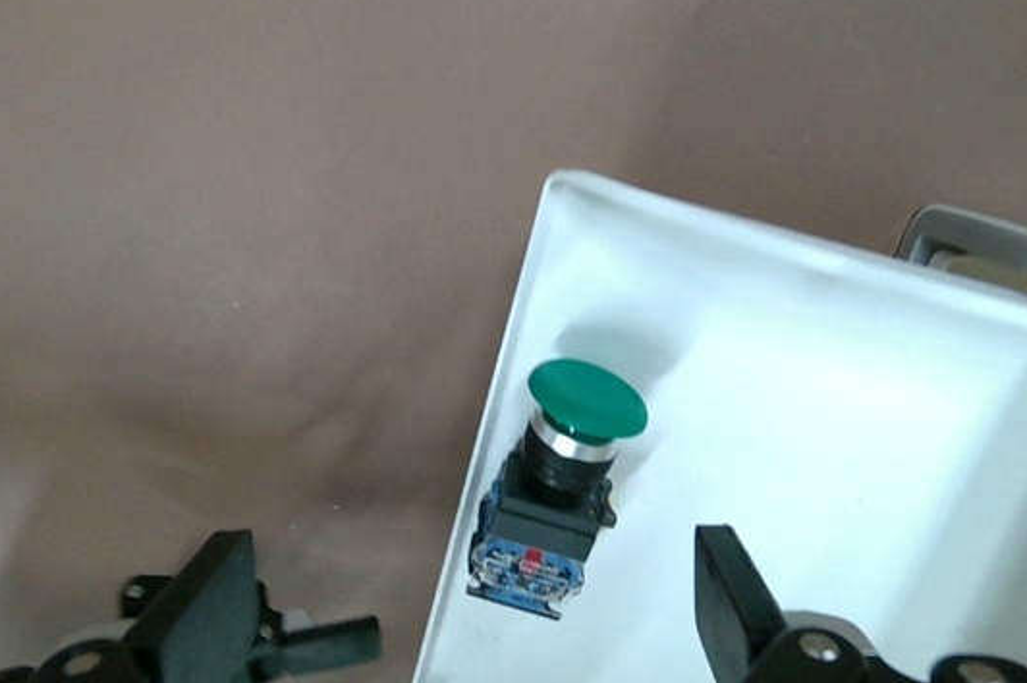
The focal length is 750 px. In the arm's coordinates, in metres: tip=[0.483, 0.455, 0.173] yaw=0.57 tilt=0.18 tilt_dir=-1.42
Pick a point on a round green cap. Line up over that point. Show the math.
Round green cap: at (582, 396)
Spot straight below the gripper: (523, 298)
Error right in the image: about 0.024 m
Error up in the image: about -0.001 m
Image right, in the arm's axes = (cos(yaw), sin(yaw)) = (cos(0.57), sin(0.57)) = (0.842, 0.540)
Image up, in the arm's axes = (-sin(yaw), cos(yaw)) = (-0.540, 0.842)
Move = error right * image right + error up * image up = 0.024 * (0.842, 0.540) + (-0.001) * (-0.540, 0.842) = (0.021, 0.012) m
Goal = tip + move = (0.483, 0.455) + (0.021, 0.012) = (0.504, 0.467) m
Length of the move = sqrt(0.021^2 + 0.012^2) = 0.024 m
Already lined up (within 0.02 m)? 0.024 >= 0.02, so no
